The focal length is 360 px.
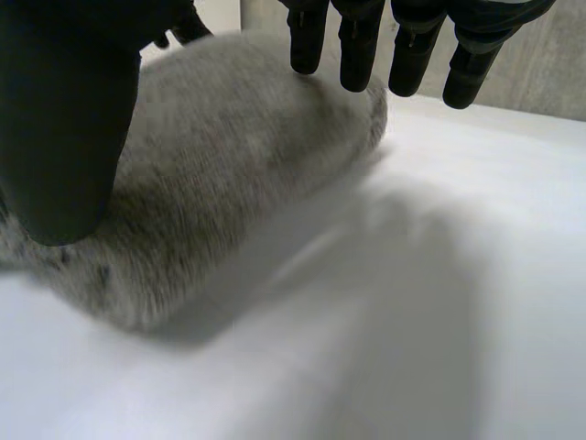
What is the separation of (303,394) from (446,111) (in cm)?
43.9

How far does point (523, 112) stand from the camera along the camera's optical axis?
50.8cm

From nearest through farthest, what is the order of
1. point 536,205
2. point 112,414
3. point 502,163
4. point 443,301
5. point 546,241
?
point 112,414 → point 443,301 → point 546,241 → point 536,205 → point 502,163

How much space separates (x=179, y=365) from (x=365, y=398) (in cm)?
6.5

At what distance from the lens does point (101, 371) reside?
123 millimetres

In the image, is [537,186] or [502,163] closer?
[537,186]

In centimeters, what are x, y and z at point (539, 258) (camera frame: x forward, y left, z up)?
(17.0, -11.9, -2.0)

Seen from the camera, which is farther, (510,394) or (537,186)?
(537,186)

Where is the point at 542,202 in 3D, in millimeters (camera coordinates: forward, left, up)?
(225, -159, 9)

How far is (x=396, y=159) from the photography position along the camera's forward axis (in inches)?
11.05

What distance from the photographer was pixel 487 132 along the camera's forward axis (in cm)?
37.4

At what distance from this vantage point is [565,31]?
0.45 meters

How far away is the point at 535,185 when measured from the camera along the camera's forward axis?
0.814ft

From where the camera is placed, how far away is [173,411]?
113mm

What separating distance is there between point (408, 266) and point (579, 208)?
5.33 inches

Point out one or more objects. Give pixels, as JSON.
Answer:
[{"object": "towel", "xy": [238, 157]}]

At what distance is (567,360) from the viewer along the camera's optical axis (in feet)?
0.39
